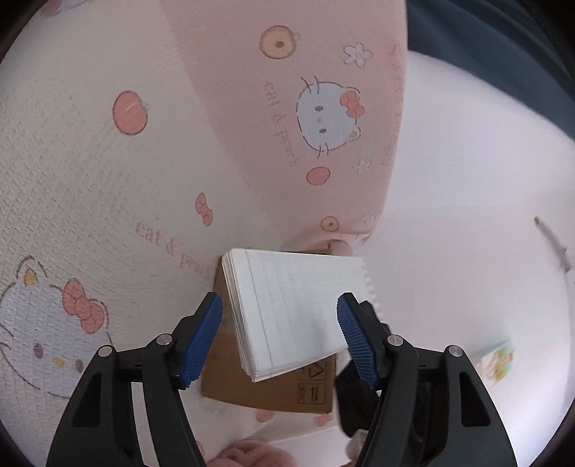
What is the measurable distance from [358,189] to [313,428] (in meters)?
0.706

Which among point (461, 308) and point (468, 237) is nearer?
point (461, 308)

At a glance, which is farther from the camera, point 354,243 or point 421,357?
point 354,243

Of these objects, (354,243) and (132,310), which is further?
(354,243)

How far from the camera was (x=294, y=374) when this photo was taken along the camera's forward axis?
247 millimetres

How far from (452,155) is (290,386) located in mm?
839

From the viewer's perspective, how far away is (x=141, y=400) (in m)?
0.151

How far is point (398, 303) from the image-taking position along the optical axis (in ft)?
2.305

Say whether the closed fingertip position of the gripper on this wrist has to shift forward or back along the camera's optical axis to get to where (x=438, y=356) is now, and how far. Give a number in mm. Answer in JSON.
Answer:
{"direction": "back", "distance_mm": 65}

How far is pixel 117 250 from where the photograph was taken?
16.8cm

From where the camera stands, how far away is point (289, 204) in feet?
2.026

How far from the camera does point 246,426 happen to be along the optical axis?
1.178ft

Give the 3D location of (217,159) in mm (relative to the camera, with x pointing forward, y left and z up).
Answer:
(377, 121, 147)

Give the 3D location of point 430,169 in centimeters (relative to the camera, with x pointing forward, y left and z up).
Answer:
(64.0, -52.9, 25.3)

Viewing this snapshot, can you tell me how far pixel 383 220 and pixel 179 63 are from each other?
2.866ft

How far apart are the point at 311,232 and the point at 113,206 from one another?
60.1 centimetres

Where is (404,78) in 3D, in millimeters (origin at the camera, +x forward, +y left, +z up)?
(330, -262, 348)

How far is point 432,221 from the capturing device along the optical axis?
2.651 feet

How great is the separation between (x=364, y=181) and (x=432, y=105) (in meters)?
0.323

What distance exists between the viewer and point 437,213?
81.6 cm

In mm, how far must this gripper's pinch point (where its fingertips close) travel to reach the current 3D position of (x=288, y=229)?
562

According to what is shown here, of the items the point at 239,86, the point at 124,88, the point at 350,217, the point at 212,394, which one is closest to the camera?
the point at 124,88

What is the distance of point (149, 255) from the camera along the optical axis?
214mm

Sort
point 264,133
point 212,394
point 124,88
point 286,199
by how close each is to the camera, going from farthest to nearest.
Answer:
point 286,199 → point 264,133 → point 212,394 → point 124,88

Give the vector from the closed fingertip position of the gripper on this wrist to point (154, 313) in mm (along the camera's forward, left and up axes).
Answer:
(80, 146, -49)

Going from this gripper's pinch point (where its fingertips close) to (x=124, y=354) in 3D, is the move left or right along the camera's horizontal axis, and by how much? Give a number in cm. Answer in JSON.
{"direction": "left", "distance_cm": 6.2}

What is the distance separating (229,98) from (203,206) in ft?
0.656
